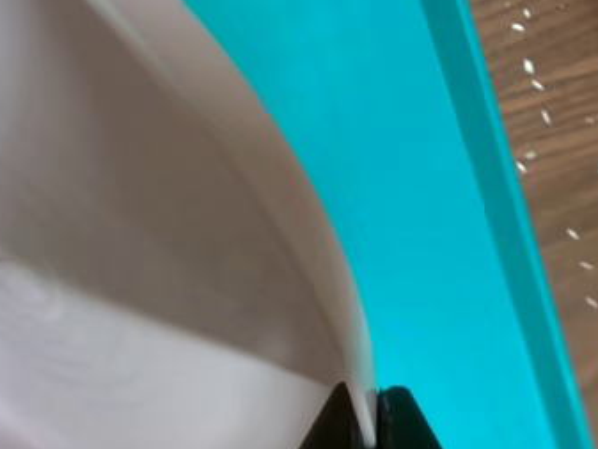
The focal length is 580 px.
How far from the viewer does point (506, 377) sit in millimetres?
303

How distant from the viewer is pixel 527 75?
0.910ft

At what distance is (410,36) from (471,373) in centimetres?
17.5

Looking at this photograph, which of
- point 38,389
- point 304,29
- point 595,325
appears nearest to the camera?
point 38,389

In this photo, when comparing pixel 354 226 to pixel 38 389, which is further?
pixel 354 226

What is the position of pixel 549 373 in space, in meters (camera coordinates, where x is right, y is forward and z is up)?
(0.135, 0.300, -0.081)

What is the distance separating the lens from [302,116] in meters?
0.261

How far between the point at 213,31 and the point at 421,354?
18.3 centimetres

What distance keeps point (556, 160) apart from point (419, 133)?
0.079 metres

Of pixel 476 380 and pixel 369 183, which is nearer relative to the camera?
pixel 369 183

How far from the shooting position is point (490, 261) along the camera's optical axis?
0.290 m

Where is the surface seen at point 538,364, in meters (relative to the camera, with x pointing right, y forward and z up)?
(0.130, 0.302, -0.076)

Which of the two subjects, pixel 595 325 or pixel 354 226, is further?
pixel 595 325

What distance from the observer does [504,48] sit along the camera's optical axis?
0.897 ft

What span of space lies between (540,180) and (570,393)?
0.117m

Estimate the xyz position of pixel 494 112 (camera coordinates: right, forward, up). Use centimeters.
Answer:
(9.2, 26.3, 5.3)

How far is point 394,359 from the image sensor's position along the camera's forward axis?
11.38 inches

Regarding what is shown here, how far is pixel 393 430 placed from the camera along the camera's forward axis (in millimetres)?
75

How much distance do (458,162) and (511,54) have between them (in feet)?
0.199

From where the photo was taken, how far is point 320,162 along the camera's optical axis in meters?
0.266

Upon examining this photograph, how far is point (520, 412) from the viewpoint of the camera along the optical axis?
308 mm

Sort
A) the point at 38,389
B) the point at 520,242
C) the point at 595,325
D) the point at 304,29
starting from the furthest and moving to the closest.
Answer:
1. the point at 595,325
2. the point at 520,242
3. the point at 304,29
4. the point at 38,389

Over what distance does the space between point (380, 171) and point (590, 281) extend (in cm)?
13.7
